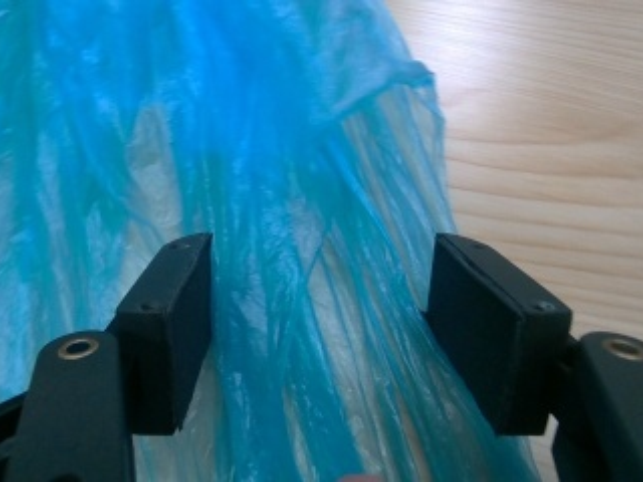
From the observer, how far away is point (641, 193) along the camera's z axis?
0.148 m

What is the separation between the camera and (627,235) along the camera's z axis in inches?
5.73

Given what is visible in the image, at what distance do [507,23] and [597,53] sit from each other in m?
0.035

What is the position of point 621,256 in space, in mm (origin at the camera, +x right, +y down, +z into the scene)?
(94, 5, 144)

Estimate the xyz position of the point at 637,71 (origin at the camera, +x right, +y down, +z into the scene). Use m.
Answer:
(0.115, -0.062, 0.169)

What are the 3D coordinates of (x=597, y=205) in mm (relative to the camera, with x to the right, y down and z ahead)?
(89, -11, 148)

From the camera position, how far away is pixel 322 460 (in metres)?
0.112

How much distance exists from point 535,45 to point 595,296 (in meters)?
0.099

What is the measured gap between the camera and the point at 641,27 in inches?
7.19

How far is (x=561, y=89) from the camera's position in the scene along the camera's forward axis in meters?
0.165

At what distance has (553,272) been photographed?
5.67 inches

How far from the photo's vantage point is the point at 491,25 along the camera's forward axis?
0.183m

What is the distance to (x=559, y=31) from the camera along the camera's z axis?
0.590 feet

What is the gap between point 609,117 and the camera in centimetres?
15.9
